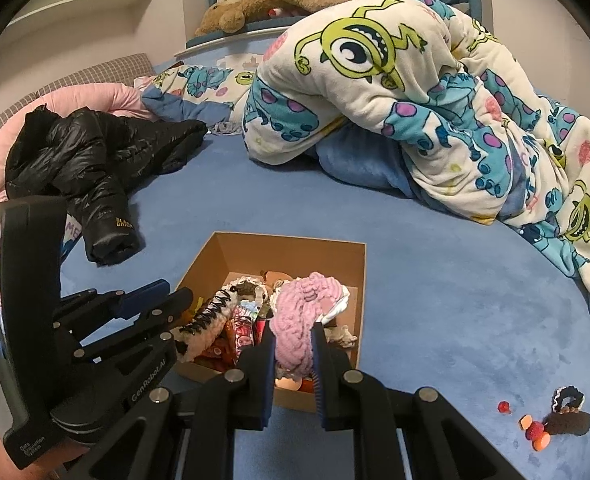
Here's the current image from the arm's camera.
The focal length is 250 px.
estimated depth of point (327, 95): 0.379 m
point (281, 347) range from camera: 0.110 m
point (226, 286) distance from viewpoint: 0.326 m
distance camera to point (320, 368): 0.077 m
